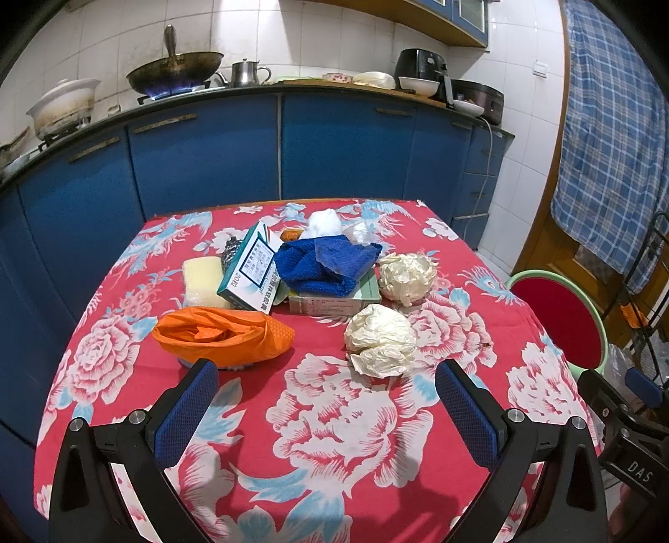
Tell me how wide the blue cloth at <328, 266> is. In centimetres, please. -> 5.4 cm
